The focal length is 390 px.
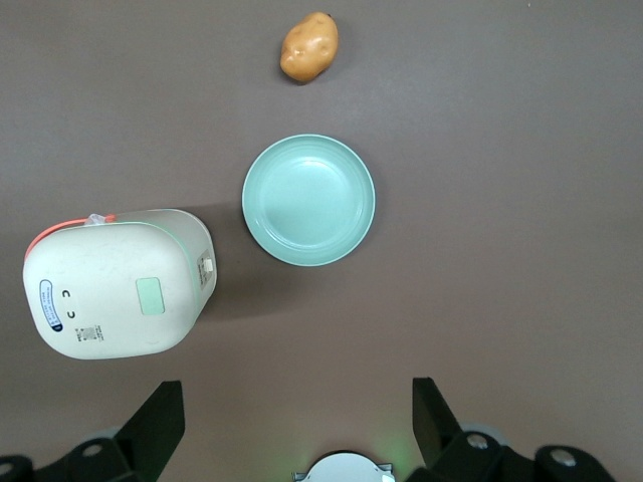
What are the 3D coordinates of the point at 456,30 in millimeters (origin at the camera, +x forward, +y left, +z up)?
(554, -189, 305)

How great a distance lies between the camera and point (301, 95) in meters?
0.568

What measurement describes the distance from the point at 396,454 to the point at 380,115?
60.6cm

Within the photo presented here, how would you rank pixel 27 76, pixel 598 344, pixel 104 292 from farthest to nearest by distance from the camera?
pixel 598 344
pixel 27 76
pixel 104 292

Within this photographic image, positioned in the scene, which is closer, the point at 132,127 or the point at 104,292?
the point at 104,292

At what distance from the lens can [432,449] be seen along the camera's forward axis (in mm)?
110

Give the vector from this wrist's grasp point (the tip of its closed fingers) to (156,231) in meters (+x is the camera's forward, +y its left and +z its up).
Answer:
(0.290, 0.186, 0.065)

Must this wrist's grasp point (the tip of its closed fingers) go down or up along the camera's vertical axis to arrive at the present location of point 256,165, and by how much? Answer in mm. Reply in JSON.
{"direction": "up", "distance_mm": 166}

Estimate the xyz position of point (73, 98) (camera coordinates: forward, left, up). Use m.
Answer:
(0.559, 0.367, 0.208)

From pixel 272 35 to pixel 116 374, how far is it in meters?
0.607

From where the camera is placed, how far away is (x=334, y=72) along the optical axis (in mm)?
562

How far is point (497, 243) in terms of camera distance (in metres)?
0.630

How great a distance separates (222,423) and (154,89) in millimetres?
568

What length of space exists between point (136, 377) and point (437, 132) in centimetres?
64.4

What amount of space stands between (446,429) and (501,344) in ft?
2.119

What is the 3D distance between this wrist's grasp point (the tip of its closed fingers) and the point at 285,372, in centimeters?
54.9

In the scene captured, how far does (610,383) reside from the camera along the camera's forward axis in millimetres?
699

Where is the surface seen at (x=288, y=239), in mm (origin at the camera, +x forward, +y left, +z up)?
(610, 58, 4)

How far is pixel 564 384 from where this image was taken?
69.6 centimetres

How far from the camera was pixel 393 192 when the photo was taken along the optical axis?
605 millimetres

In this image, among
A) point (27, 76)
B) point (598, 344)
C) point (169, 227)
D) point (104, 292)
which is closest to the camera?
point (104, 292)

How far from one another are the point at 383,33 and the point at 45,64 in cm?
48.4

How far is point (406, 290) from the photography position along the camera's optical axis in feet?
2.112

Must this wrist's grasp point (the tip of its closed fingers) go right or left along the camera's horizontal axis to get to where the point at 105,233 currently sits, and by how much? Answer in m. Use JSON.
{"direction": "left", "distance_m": 0.238}

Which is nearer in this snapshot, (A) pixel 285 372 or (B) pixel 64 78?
(B) pixel 64 78

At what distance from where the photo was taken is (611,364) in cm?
69.0

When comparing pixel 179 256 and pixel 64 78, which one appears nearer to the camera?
pixel 179 256
